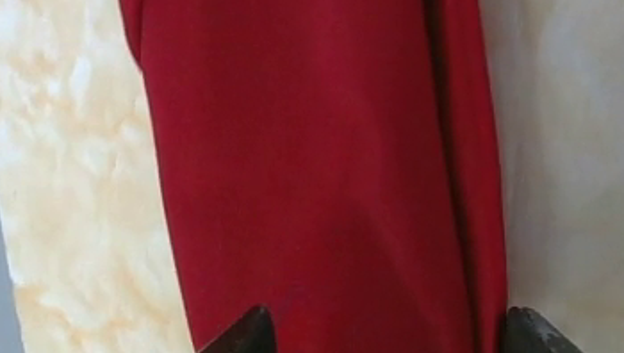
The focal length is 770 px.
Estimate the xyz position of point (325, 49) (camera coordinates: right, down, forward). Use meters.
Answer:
(0.003, -0.024, 0.149)

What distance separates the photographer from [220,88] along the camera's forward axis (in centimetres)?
16.8

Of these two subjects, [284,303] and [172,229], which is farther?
[172,229]

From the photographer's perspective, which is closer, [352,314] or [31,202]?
[352,314]

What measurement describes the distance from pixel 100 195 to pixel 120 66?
0.042m

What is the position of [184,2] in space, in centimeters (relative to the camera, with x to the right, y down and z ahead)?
(-2.6, -3.6, 16.8)

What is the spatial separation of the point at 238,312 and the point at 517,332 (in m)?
0.073

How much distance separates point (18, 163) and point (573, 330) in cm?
18.5

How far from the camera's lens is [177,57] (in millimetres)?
173

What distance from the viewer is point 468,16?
5.47 inches

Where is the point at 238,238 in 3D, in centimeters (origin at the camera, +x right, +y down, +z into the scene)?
(-1.6, 1.4, 17.4)

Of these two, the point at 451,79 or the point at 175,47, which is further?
the point at 175,47

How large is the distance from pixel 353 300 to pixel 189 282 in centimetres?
4.9

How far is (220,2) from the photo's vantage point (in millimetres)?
163

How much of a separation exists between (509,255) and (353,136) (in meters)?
0.039

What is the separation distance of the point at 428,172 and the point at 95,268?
0.136 meters

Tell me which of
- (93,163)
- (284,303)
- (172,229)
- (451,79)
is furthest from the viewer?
(93,163)

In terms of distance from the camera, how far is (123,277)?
23.6 centimetres

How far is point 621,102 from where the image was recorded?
0.423 ft

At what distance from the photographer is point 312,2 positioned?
0.148m

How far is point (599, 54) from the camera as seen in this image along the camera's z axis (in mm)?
129

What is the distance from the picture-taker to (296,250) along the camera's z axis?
0.164 meters

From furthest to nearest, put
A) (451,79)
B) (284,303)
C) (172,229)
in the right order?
(172,229) > (284,303) > (451,79)
